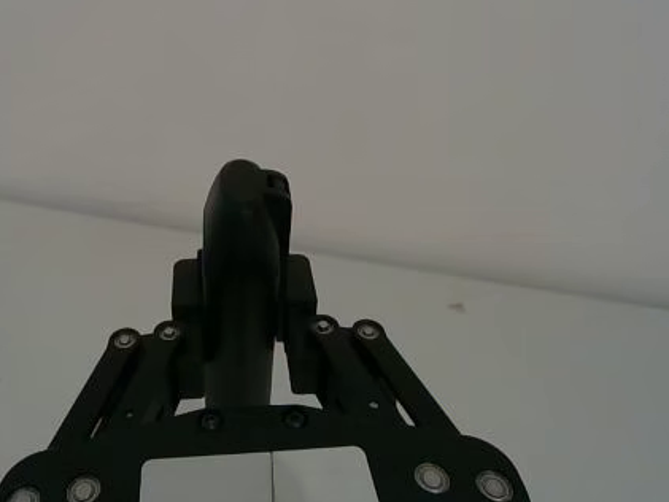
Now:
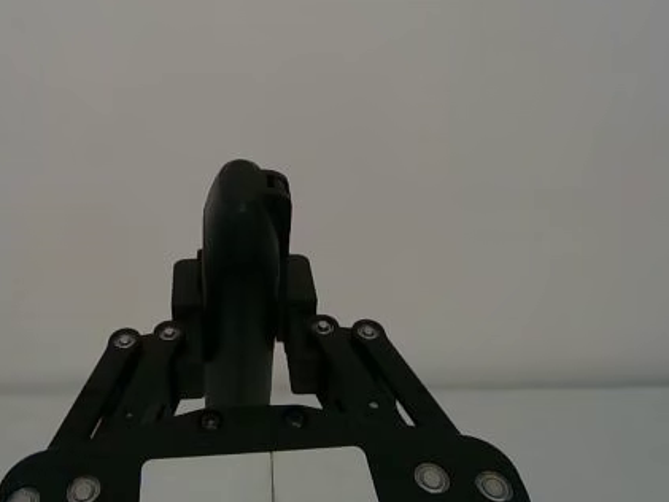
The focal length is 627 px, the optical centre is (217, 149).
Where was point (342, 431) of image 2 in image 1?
on the gripper
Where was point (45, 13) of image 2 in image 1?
out of view
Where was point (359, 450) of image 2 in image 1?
on the gripper
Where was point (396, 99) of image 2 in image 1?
out of view
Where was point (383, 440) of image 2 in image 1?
on the gripper
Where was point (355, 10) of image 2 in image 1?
out of view
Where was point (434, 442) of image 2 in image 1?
on the gripper
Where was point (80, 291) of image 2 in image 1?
[128, 108]
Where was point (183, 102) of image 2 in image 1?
out of view
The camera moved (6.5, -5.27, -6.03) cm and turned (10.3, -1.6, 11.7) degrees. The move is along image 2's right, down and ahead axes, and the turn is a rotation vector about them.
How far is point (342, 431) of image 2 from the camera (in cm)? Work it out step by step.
Match in image 1: it moves with the camera, so can't triangulate
Depth ≈ 10.9 cm
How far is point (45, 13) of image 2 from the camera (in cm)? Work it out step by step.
Match in image 1: out of view, so can't triangulate
Depth ≈ 44.5 cm
